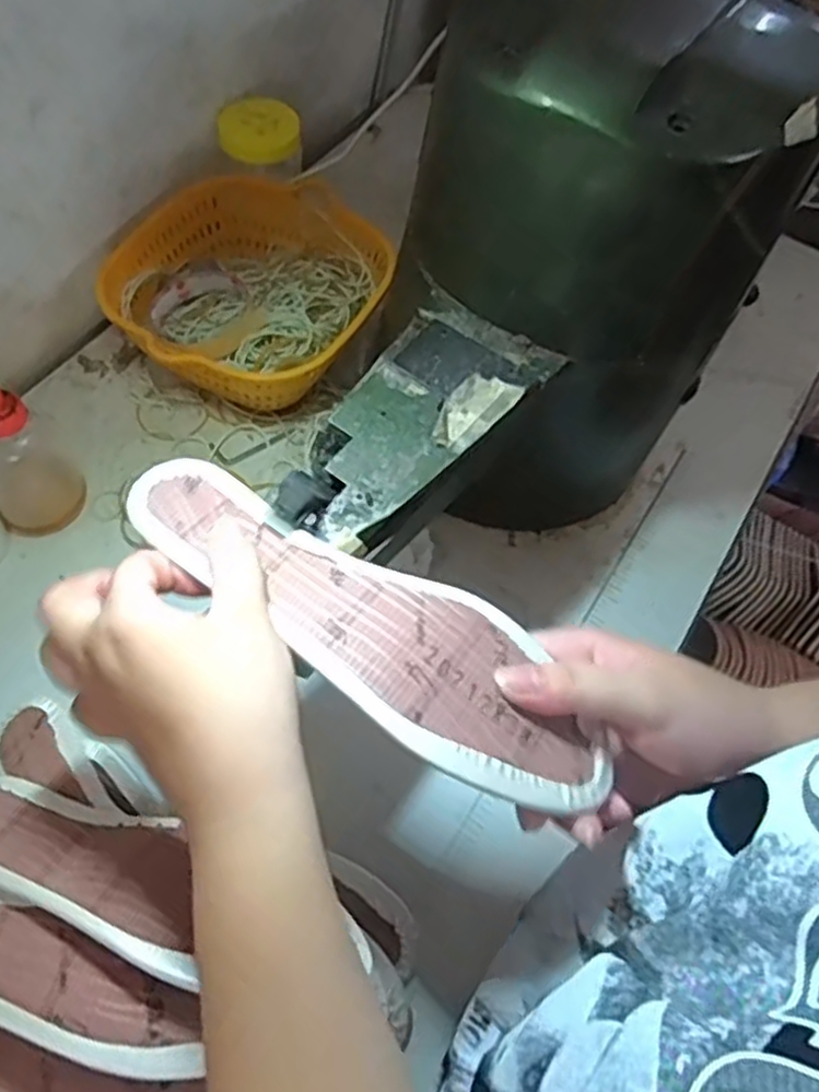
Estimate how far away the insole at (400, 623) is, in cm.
33.9
